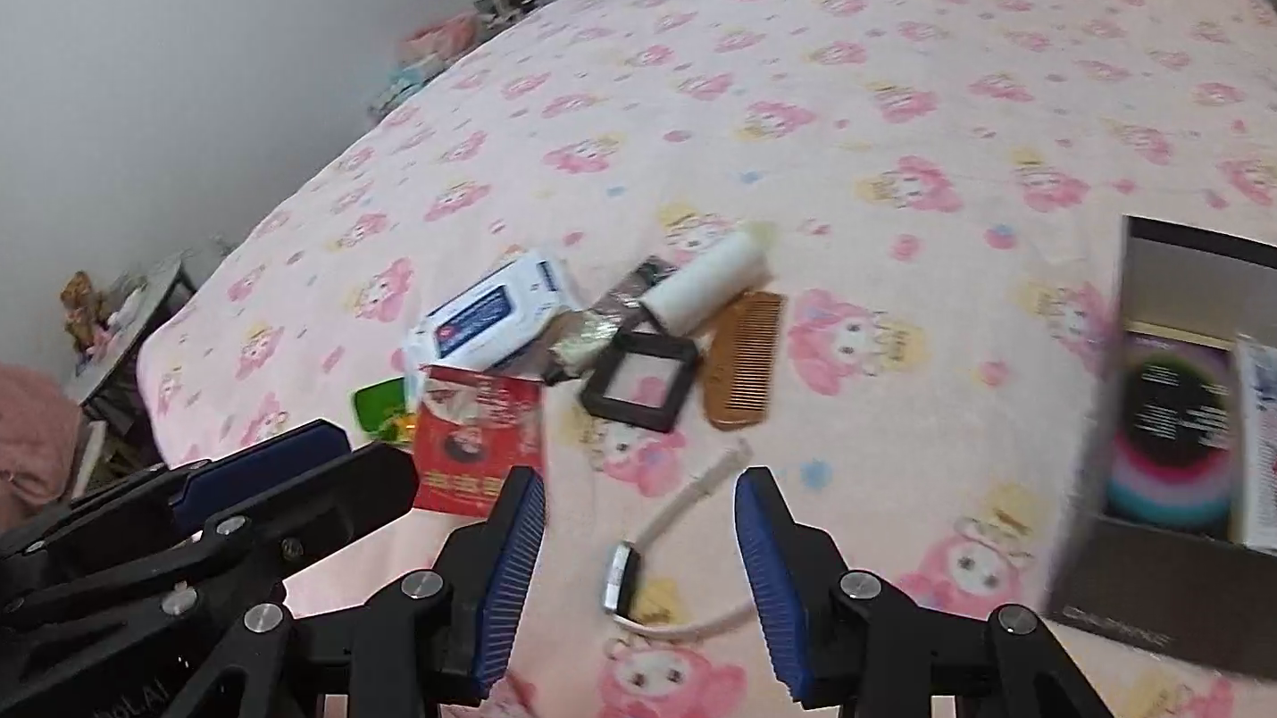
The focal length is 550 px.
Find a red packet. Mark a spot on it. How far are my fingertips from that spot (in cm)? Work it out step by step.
Where the fingertips would meet: at (639, 489), depth ≈ 12.9 cm
Red packet: at (481, 425), depth ≈ 35.4 cm
Forward = object depth - fingertip depth = 35.4 - 12.9 = 22.5 cm
Right of the fingertips ≈ -10.2 cm
Down from the fingertips ≈ 2.2 cm
Total distance = √(forward² + right² + down²) = √(22.5² + (-10.2)² + 2.2²) = 24.8 cm
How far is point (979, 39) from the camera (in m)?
0.594
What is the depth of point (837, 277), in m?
0.387
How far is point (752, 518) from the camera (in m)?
0.103
